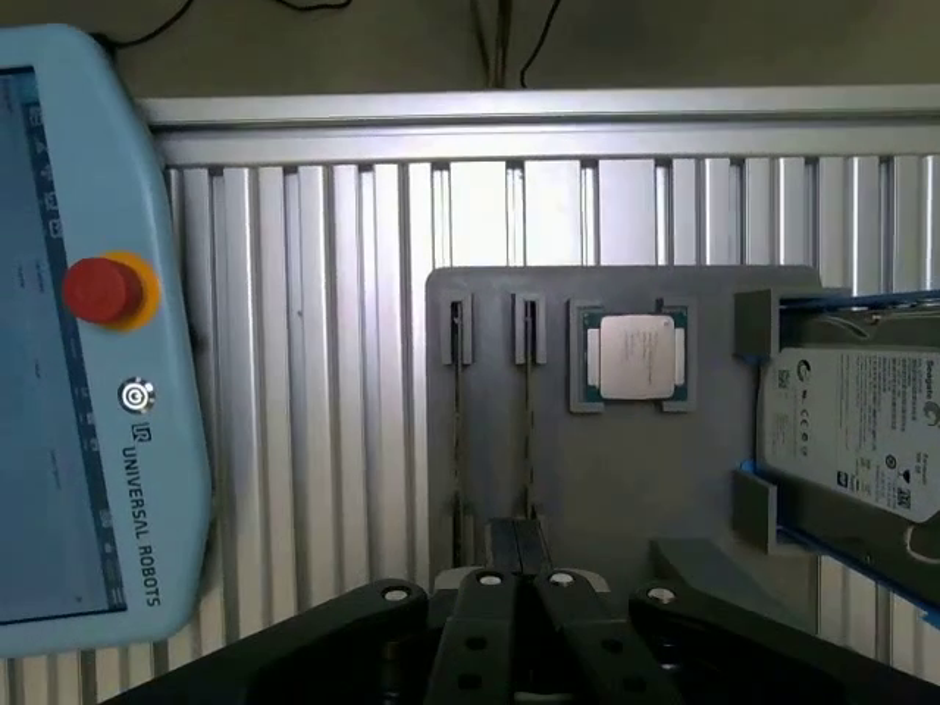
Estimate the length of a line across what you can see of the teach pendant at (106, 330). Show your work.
Physical size: about 28.2 cm
Opposite edges: (106, 56), (106, 645)
Apparent size = 645 - 56 = 589 px
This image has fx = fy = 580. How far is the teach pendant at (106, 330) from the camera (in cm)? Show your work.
Distance = focal length * physical size / apparent size = 580 * 28.2 / 589 = 27.8 cm
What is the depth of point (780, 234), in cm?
31.0
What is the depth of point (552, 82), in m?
1.12
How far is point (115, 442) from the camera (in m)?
0.27
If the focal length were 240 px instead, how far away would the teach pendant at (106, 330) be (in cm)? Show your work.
Distance = focal length * physical size / apparent size = 240 * 28.2 / 589 = 11.5 cm
